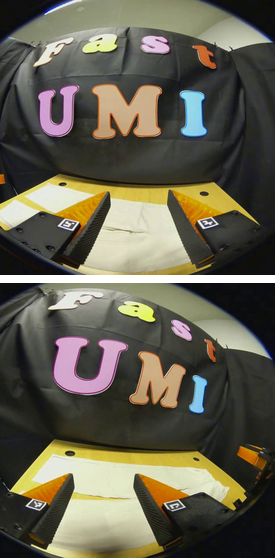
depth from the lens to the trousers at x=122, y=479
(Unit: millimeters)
419 millimetres.
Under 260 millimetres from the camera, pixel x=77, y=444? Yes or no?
No.
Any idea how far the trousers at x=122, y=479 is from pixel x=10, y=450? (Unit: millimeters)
611 millimetres.
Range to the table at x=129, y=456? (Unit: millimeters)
609 millimetres.
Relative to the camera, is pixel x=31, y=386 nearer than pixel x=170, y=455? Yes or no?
Yes.
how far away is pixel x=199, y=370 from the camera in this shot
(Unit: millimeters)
620 millimetres.
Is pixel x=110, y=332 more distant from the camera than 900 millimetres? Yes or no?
No.
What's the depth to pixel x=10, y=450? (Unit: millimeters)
358 millimetres.
